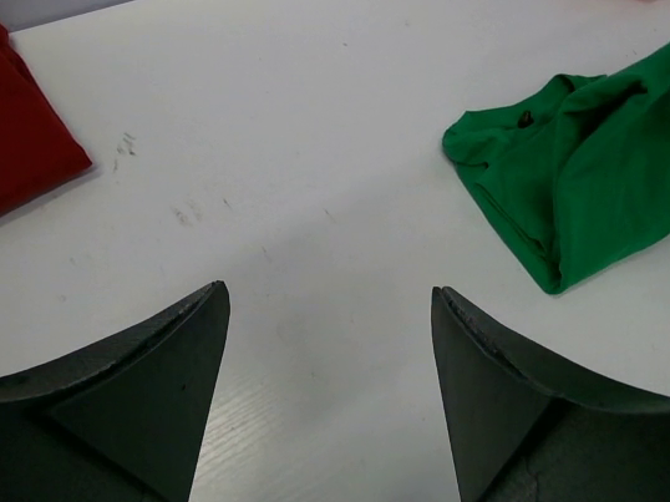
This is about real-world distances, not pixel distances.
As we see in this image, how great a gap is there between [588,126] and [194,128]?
1.087ft

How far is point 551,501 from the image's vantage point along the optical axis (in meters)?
0.067

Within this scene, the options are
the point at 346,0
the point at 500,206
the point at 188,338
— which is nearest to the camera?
the point at 188,338

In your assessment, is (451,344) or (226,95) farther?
(226,95)

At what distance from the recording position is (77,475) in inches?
2.74

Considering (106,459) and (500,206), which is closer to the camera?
(106,459)

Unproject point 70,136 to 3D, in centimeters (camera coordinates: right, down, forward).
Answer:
(-21.5, -9.3, 39.6)

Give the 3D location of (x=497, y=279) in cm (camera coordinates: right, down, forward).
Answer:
(13.8, 2.4, 41.2)

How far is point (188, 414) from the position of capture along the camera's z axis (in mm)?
115

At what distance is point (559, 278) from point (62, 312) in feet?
1.293

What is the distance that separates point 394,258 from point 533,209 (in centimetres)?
13.0

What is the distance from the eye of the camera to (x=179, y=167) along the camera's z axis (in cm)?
42.3

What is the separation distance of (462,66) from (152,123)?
0.322 m

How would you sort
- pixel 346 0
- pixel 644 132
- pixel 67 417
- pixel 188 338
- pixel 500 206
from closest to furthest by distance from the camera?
pixel 67 417 → pixel 188 338 → pixel 644 132 → pixel 500 206 → pixel 346 0

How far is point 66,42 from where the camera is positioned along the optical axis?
46.4 centimetres

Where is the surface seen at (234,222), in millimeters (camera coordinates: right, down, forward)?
(-83, -24, 407)

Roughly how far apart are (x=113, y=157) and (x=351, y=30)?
279 millimetres

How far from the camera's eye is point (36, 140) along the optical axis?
0.385 metres

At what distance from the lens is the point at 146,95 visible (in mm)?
451

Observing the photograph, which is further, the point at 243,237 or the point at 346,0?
the point at 346,0

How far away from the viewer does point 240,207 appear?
41.3cm

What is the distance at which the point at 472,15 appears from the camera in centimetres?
55.2

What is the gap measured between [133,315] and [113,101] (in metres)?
0.207
